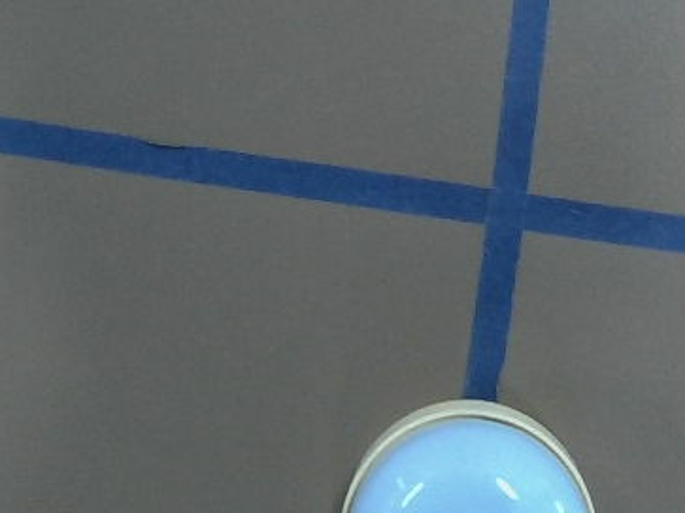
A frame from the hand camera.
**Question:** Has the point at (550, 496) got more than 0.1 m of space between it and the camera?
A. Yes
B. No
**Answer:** A. Yes

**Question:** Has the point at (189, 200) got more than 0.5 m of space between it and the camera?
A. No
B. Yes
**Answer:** A. No

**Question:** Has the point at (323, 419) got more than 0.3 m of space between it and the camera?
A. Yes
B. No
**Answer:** B. No

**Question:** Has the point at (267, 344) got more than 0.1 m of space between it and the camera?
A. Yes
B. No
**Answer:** A. Yes

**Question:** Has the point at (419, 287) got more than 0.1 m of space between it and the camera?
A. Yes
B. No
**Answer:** A. Yes

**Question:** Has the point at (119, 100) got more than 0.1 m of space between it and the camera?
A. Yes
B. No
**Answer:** A. Yes

